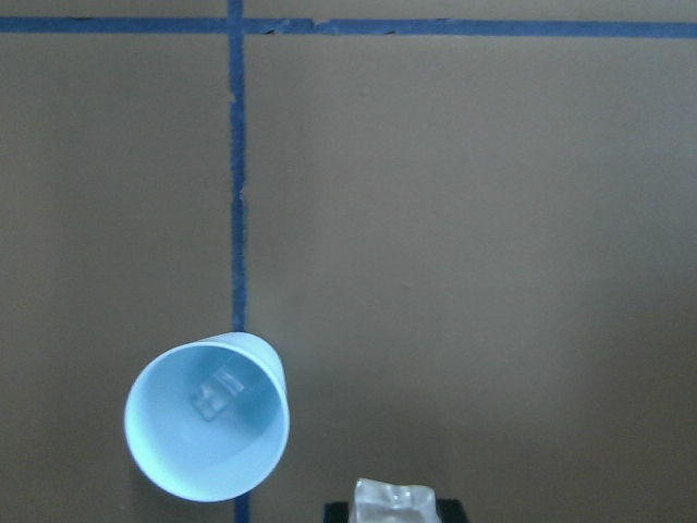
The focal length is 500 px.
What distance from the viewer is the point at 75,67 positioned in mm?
311

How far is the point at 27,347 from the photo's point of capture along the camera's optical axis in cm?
31.6

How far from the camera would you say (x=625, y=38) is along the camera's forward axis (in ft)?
1.053

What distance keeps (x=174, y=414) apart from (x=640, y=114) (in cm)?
34.1

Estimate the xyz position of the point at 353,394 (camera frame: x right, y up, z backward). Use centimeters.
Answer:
(0.2, -8.7, -32.4)

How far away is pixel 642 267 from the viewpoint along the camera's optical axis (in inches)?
12.88

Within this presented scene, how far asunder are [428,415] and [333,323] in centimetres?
8.6

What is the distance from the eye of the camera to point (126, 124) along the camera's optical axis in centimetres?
31.3

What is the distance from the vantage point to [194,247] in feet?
1.042

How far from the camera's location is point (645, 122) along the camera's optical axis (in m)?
0.324

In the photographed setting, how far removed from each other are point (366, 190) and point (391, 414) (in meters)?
0.145

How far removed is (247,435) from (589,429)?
0.721ft

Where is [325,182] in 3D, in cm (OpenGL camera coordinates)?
(-1.6, 4.9, -31.9)

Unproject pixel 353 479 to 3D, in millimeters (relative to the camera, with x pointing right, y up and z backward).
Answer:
(2, -142, -326)

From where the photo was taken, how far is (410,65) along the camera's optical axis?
31.7 cm

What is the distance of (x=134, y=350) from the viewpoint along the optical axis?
31.9 centimetres

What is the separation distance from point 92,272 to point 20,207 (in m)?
0.060

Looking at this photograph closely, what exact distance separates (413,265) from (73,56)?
248 millimetres
